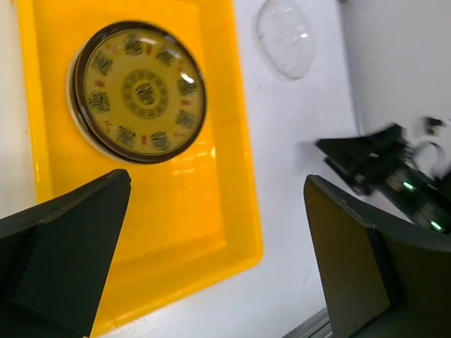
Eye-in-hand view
the bin near x=211, y=221 L-R distance from jaws ... left by 16 millimetres
the patterned plate near x=139, y=92 L-R distance from jaws ... left by 90 millimetres
lens-to-bin near x=211, y=221 distance ... 436 millimetres
camera range to the patterned plate near x=139, y=92 ... 347 millimetres
